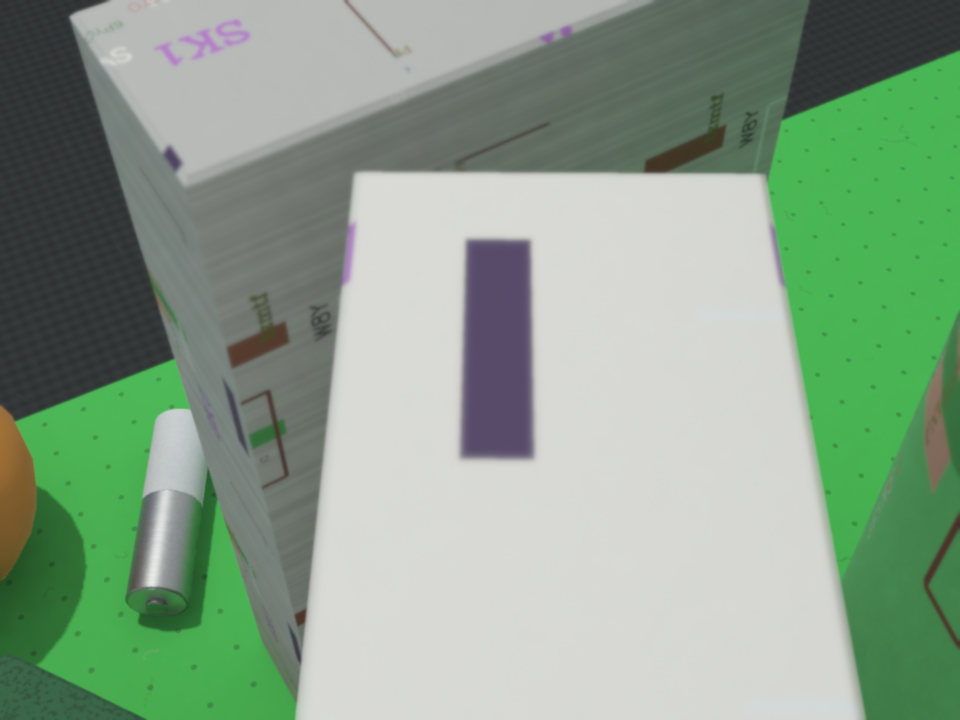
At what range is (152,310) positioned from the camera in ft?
4.50

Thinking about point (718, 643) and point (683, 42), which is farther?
point (683, 42)

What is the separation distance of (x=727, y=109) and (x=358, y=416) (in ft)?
0.32

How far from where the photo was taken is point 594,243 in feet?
0.39

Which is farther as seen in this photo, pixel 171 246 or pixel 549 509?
pixel 171 246

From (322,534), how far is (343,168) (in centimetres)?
6.2

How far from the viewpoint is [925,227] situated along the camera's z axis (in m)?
0.37

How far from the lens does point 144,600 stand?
290 mm

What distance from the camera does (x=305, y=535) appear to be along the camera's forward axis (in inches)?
7.92

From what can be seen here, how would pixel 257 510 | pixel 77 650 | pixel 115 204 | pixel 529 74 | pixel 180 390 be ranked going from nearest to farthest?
pixel 529 74 → pixel 257 510 → pixel 77 650 → pixel 180 390 → pixel 115 204

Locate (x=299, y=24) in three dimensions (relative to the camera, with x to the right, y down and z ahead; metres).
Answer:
(-0.022, -0.041, 0.156)

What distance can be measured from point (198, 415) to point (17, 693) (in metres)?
0.08

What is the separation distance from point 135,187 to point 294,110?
0.115 feet

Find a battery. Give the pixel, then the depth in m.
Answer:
(168, 518), 0.297 m

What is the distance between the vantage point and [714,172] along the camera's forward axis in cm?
19.4

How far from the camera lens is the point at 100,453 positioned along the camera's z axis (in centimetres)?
32.5

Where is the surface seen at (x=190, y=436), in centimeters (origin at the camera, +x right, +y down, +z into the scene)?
(-7.1, 1.9, 31.2)

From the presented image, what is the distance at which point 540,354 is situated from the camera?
111 millimetres
